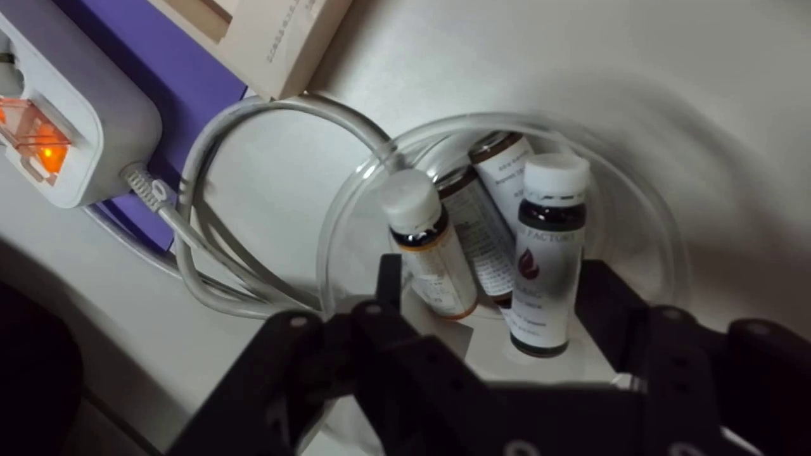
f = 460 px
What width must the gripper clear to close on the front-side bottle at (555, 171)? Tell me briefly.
Probably around 0.9 in.
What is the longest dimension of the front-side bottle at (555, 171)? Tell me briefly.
I make the front-side bottle at (555, 171) about 3.3 in.
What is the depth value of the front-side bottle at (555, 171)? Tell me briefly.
It's about 6.3 in away.
